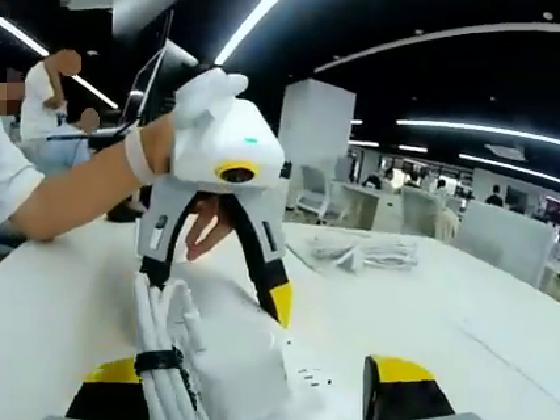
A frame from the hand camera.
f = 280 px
The spot at pixel (47, 282) closer than the spot at pixel (478, 232)? (yes/no) yes
which one is more distant the spot at pixel (222, 236) or the spot at pixel (462, 166)
Answer in a sentence. The spot at pixel (462, 166) is the more distant one.
Find the depth of the spot at pixel (217, 204). Tell me briefly. Depth: 254 mm.
For this image, determine the depth of the spot at pixel (428, 204). Tell me briefly. 1835 mm.
What distance separates the spot at pixel (428, 204) from the spot at pixel (138, 202)? Tell me briefly. About 1919 mm.
Estimate the distance that separates the spot at pixel (462, 166) and the spot at pixel (222, 236). Tell me briefly. Somewhere around 5334 mm.
Guess how far the spot at pixel (138, 202) is from the lens. Answer in a sentence. It's about 483 mm away.
Kindly provide the distance between the spot at pixel (47, 282) and the spot at pixel (217, 204). Answer in a sentence. That's roughly 210 mm.
